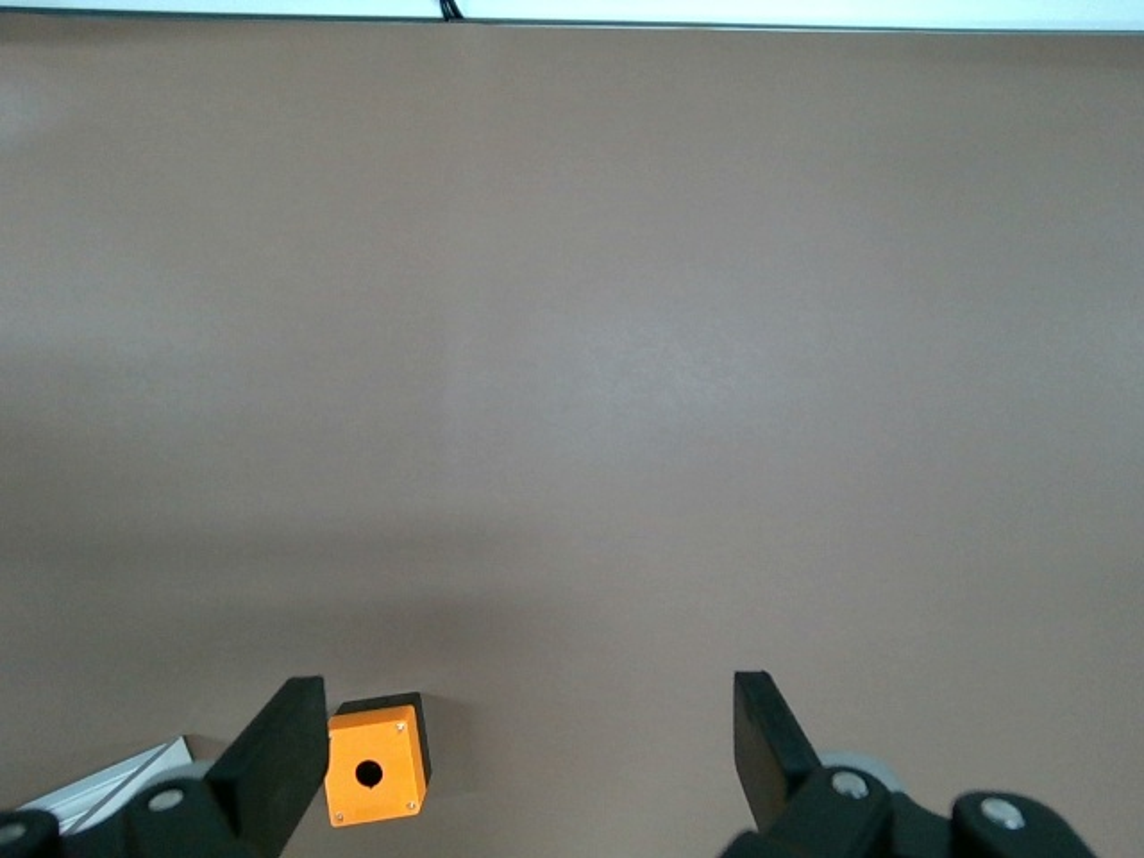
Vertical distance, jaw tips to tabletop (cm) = 45.5
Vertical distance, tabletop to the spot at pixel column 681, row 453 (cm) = 0.0
